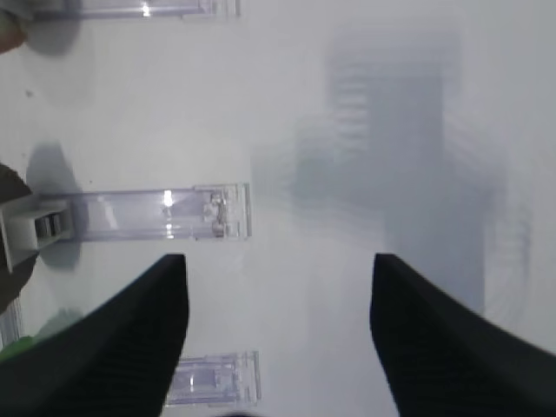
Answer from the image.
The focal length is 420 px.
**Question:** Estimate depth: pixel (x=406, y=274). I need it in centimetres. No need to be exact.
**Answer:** Seen from the camera, pixel (x=406, y=274) lies at a depth of 10cm.

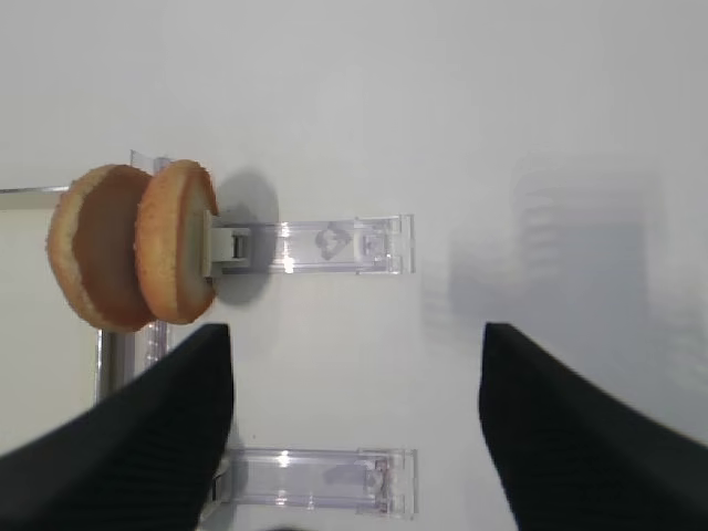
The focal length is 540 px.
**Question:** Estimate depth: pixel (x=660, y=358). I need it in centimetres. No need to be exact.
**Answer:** Seen from the camera, pixel (x=660, y=358) lies at a depth of 32cm.

